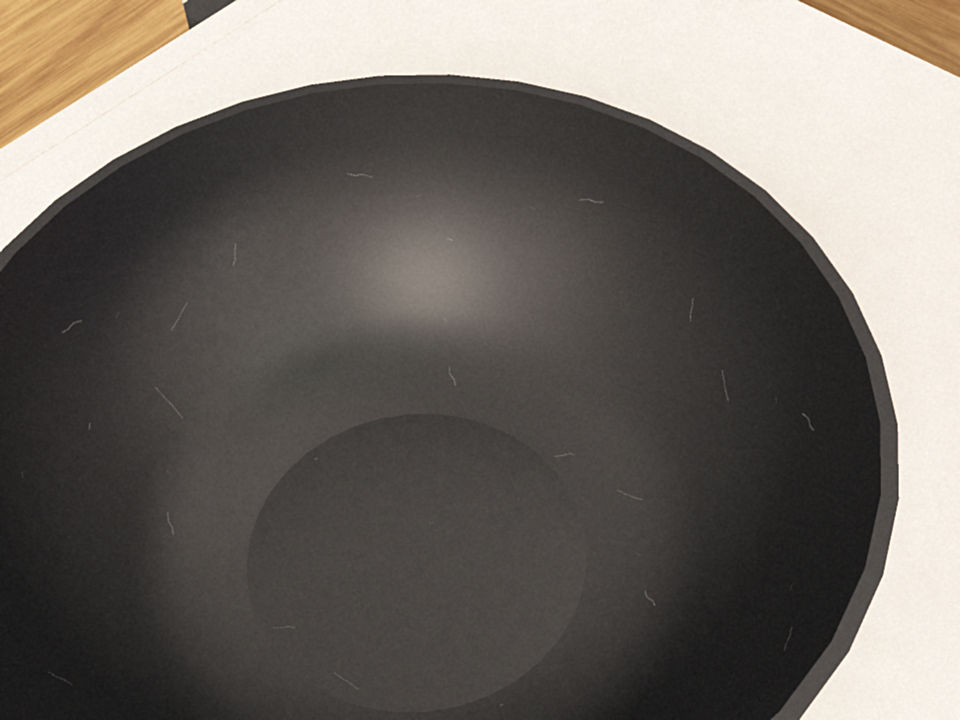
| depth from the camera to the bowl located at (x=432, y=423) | 30.2 cm |
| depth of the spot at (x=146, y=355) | 28.8 cm |
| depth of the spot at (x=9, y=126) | 102.5 cm |
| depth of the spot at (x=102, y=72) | 107.4 cm |
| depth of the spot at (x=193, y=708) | 25.2 cm |
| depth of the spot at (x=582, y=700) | 25.7 cm |
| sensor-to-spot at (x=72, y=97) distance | 106.2 cm |
